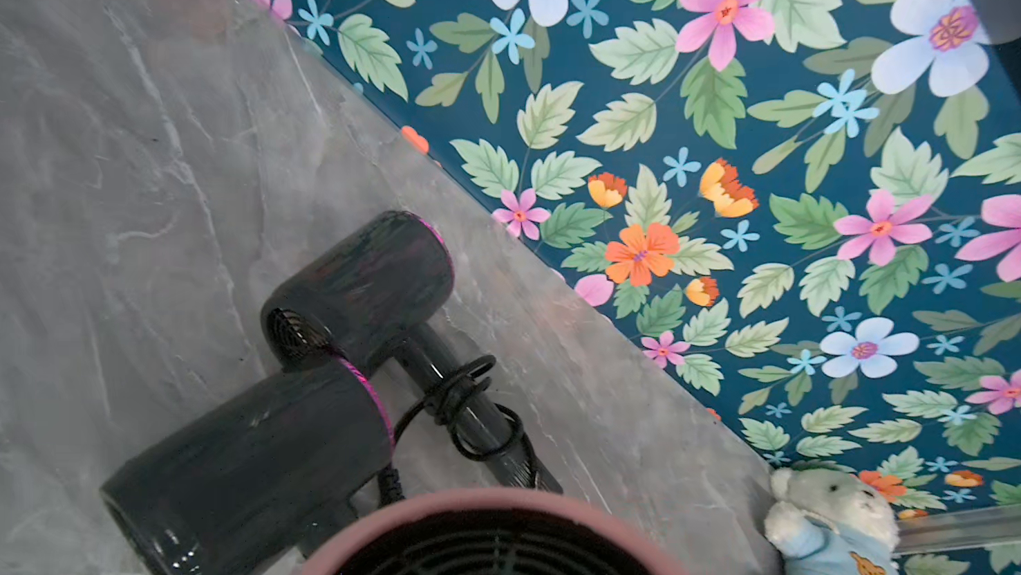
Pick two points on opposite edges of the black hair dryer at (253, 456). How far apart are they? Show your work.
Real span ≈ 19.4 cm
Opposite edges: (116, 522), (456, 360)
Span in pixels = √((456 - 116)² + (522 - 360)²) = 377 px
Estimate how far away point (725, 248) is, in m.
0.47
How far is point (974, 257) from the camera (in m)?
0.42
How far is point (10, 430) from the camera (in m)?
0.21
